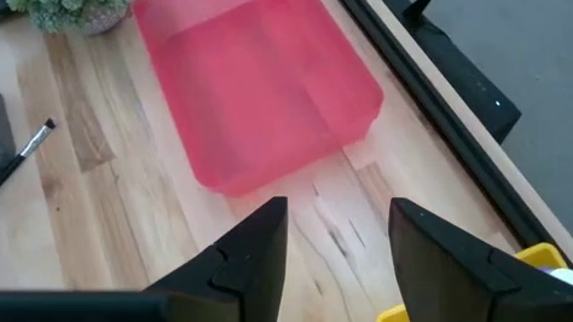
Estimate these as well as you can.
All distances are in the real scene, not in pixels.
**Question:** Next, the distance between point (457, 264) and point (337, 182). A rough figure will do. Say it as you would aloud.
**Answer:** Thirty-three centimetres.

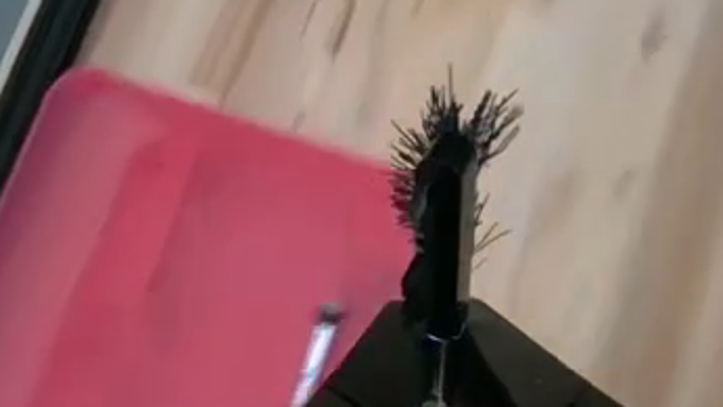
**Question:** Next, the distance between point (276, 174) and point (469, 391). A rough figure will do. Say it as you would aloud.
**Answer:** Twenty-eight centimetres.

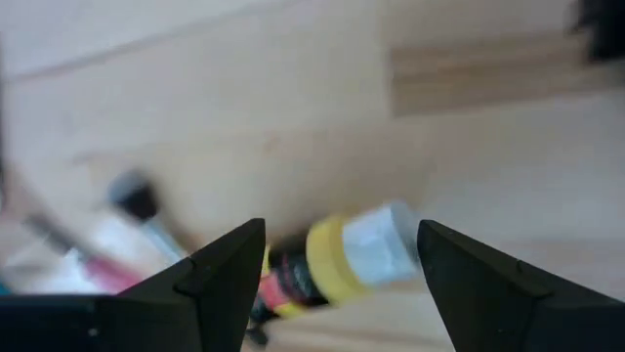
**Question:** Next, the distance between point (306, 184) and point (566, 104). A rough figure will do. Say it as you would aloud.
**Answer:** Ten centimetres.

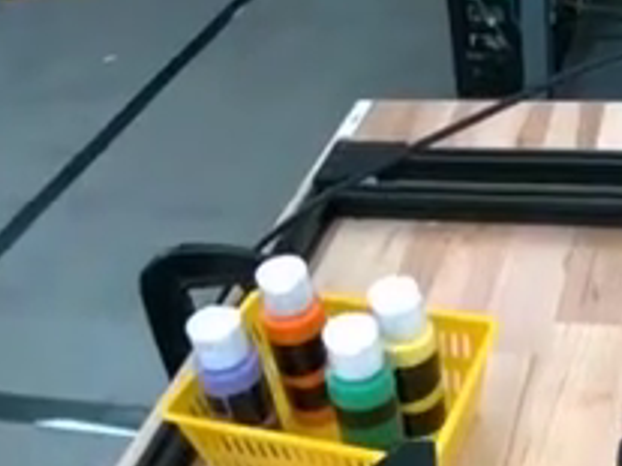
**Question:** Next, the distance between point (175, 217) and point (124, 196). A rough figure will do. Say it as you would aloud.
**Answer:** Twenty-one centimetres.

